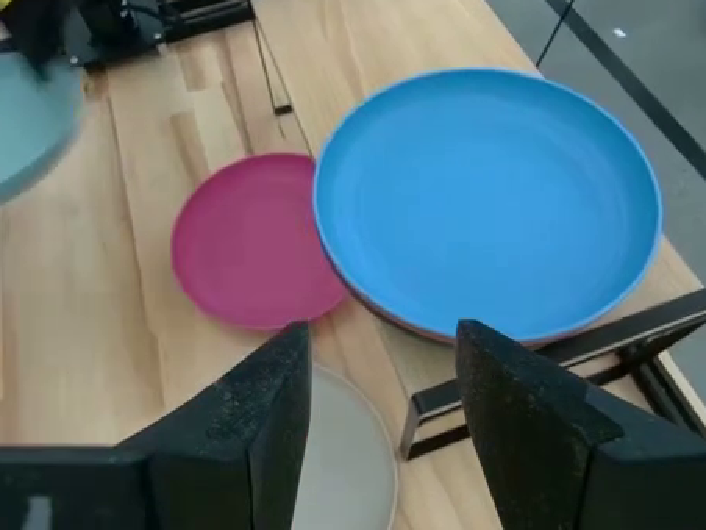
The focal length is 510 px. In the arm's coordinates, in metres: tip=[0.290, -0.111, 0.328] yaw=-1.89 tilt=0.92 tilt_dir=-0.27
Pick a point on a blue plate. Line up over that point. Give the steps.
Blue plate: pixel (489, 196)
Spot straight below the gripper: (381, 501)
Gap right in the picture ≈ 0.076 m
Gap up in the picture ≈ 0.163 m
Picture right, in the arm's axes = (cos(yaw), sin(yaw)) = (cos(-1.89), sin(-1.89)) = (-0.314, -0.949)
Picture up, in the arm's axes = (-sin(yaw), cos(yaw)) = (0.949, -0.314)
Move = gap right * picture right + gap up * picture up = 0.076 * (-0.314, -0.949) + 0.163 * (0.949, -0.314) = (0.131, -0.123) m
Target = tip + move = (0.290, -0.111) + (0.131, -0.123) = (0.421, -0.234) m
Distance to move = sqrt(0.131^2 + (-0.123)^2) = 0.180 m
Lined up before moving (within 0.02 m)? 0.180 >= 0.02, so no
